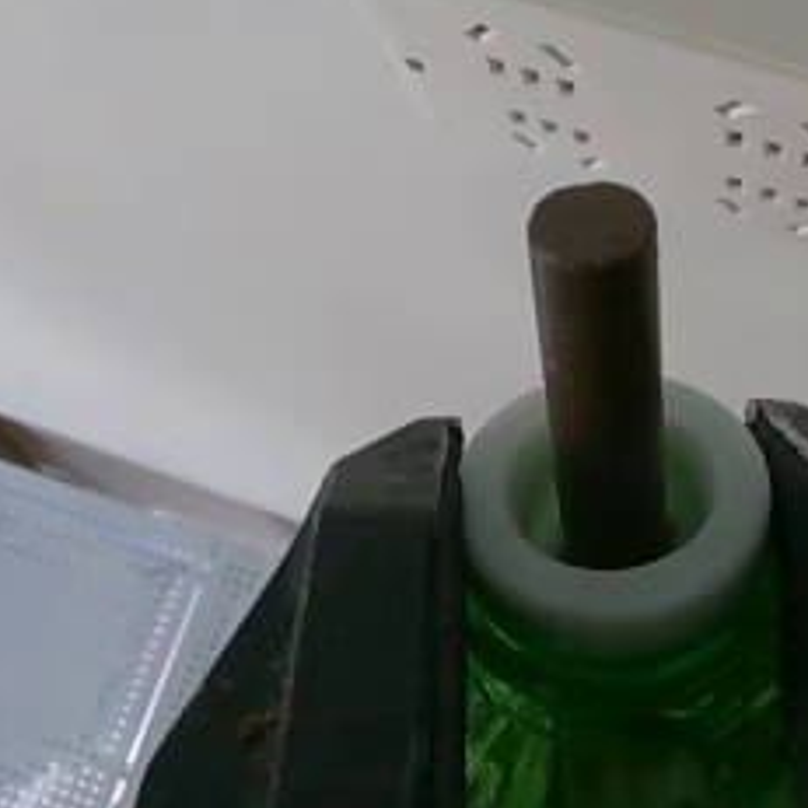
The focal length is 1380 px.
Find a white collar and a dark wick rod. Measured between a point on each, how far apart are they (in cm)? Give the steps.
White collar: pixel (617, 603), depth ≈ 8.4 cm
Dark wick rod: pixel (592, 334), depth ≈ 8.1 cm
Gap in the image plane ≈ 1.7 cm
Depth gap = 8.4 - 8.1 = 0.3 cm
Total distance = √(gap in the image plane² + depth gap²) = √(1.7² + 0.3²) = 1.7 cm
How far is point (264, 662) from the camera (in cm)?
7.1
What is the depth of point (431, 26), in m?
0.205
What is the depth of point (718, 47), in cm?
17.8
